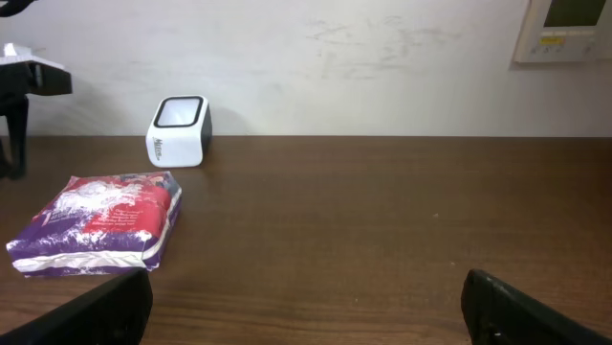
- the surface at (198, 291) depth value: 30.0 cm
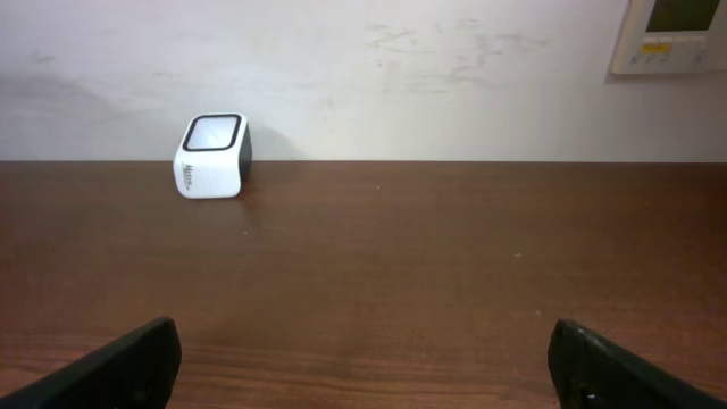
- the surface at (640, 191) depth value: 51.5 cm
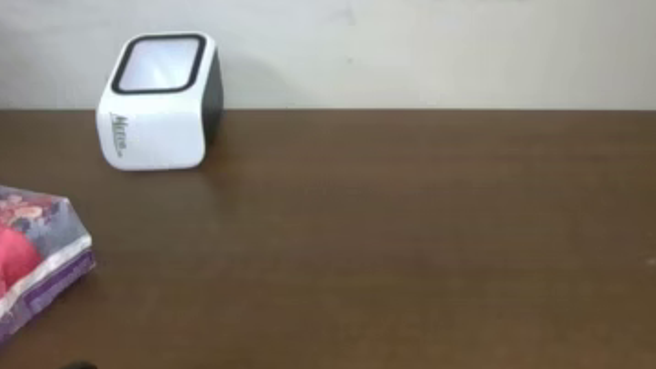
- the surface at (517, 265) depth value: 38.4 cm
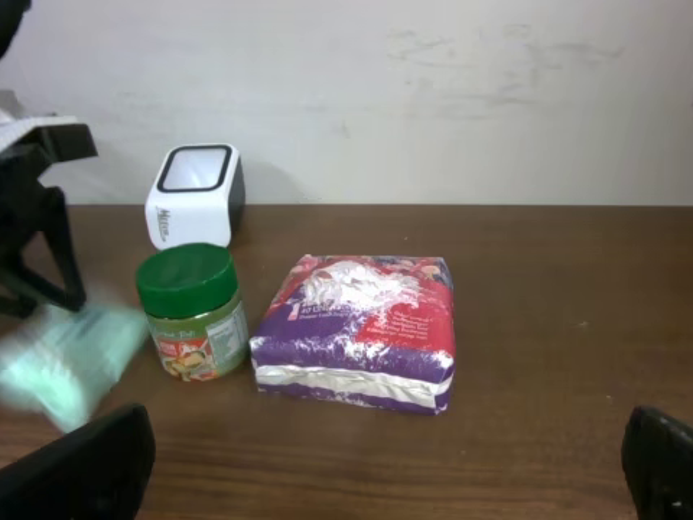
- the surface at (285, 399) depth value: 33.4 cm
